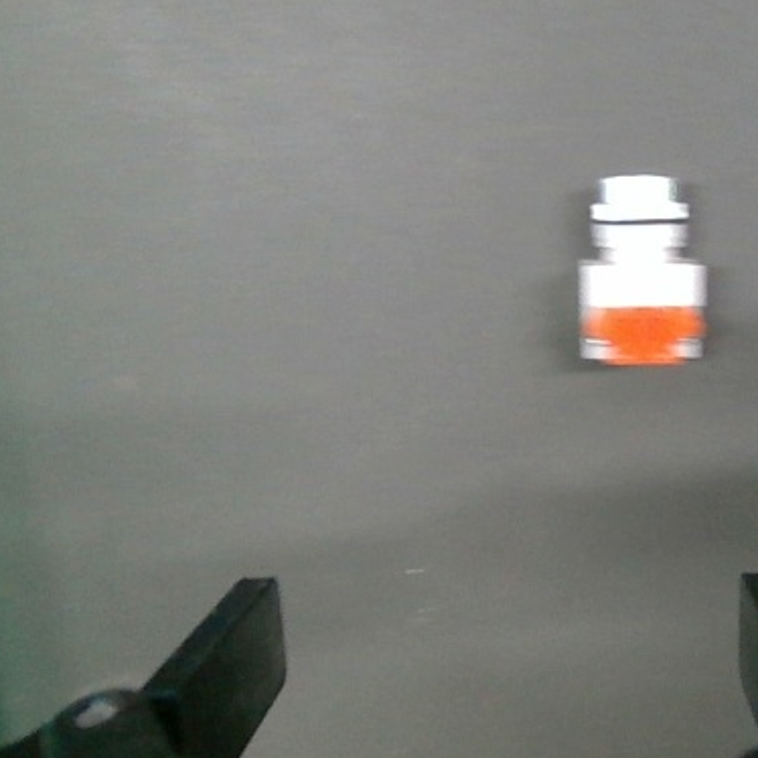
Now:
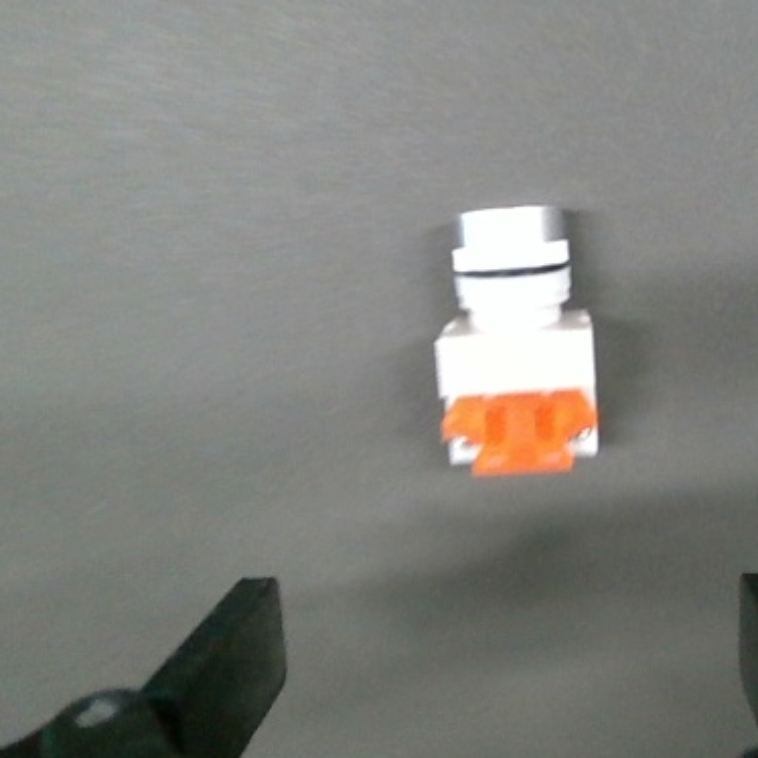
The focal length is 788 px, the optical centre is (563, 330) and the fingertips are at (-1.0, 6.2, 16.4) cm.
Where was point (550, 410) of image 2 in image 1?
[664, 321]
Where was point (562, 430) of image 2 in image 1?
[673, 337]
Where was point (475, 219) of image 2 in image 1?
[614, 183]
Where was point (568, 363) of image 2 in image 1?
[683, 288]
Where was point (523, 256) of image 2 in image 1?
[655, 211]
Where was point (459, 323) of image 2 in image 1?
[599, 258]
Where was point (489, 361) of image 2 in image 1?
[626, 284]
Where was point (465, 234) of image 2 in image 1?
[606, 194]
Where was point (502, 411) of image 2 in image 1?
[627, 320]
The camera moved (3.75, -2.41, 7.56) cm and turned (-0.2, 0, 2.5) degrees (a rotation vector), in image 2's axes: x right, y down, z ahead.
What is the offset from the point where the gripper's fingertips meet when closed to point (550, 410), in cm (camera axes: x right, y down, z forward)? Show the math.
In image 1: (664, 321)
Lens distortion: small
With the camera's turn undone = (664, 321) rotated by (0.2, 0, -2.5) degrees = (663, 314)
Disparity in x = 663 - 550 = 113 px
Pixels from centre = 663 - 563 = 100 px
Depth = (focal length × move right - pixels from centre × move ahead) / disparity = (788 × 3.75 - 100 × 7.56) / 113 = (2955 - 756) / 113 = 2199 / 113 = 19.5 cm
Right of the camera = (x - centre x) × depth / focal length = (550 - 563) × 19.5 / 788 = -0.3 cm
Down from the camera = (y - centre y) × depth / focal length = (410 - 330) × 19.5 / 788 = 2.0 cm
From the fingertips = (right, down, depth) - fingertips = (-0.3, 2.0, 19.5) - (-1.0, 6.2, 16.4) = (0.7, -4.2, 3.1) cm
Between the fingers? no
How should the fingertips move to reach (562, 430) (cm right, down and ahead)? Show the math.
In image 1: (673, 337)
Lens distortion: small
With the camera's turn undone = (673, 337) rotated by (0.2, 0, -2.5) degrees = (673, 329)
Disparity in x = 673 - 562 = 111 px
Pixels from centre = 673 - 563 = 110 px
Depth = (focal length × move right - pixels from centre × move ahead) / disparity = (788 × 3.75 - 110 × 7.56) / 111 = (2955 - 831.6) / 111 = 2123.4 / 111 = 19.1 cm
Right of the camera = (x - centre x) × depth / focal length = (562 - 563) × 19.1 / 788 = 0.0 cm
Down from the camera = (y - centre y) × depth / focal length = (430 - 330) × 19.1 / 788 = 2.4 cm
From the fingertips = (right, down, depth) - fingertips = (0.0, 2.4, 19.1) - (-1.0, 6.2, 16.4) = (1.0, -3.8, 2.7) cm
Between the fingers? no
